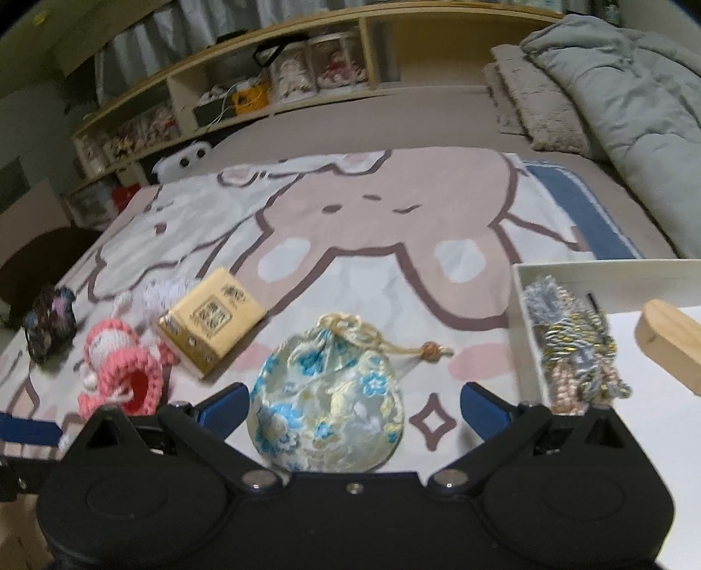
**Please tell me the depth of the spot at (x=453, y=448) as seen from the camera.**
163 millimeters

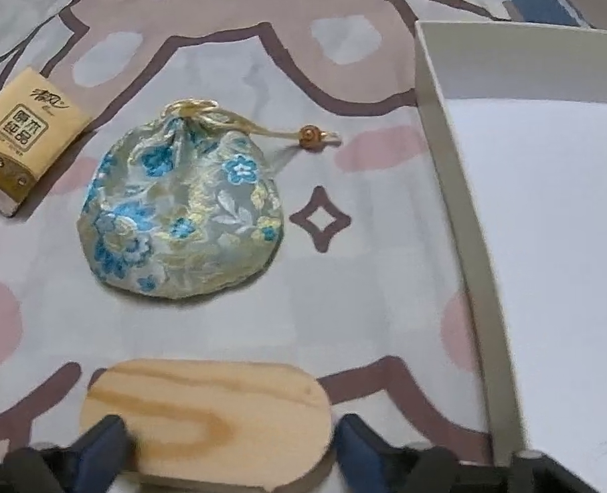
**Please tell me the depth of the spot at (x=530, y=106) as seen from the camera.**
253 millimeters

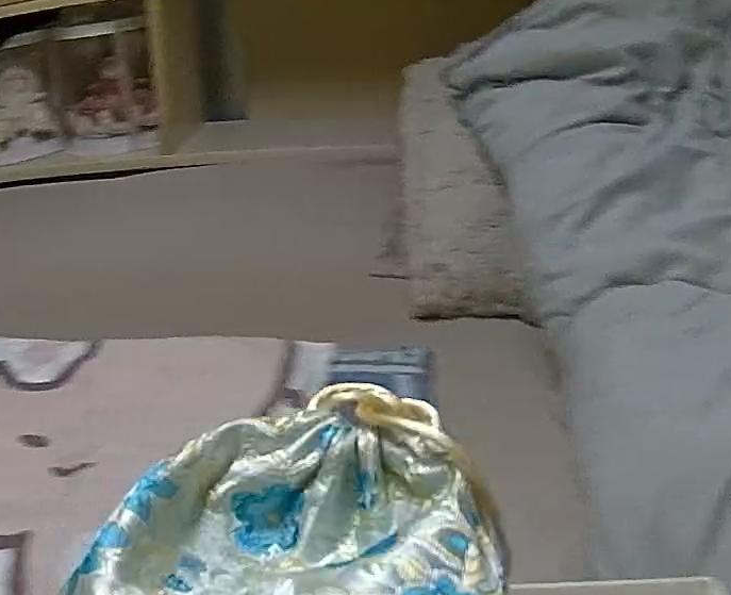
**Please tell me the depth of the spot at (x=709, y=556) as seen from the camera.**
367 millimeters

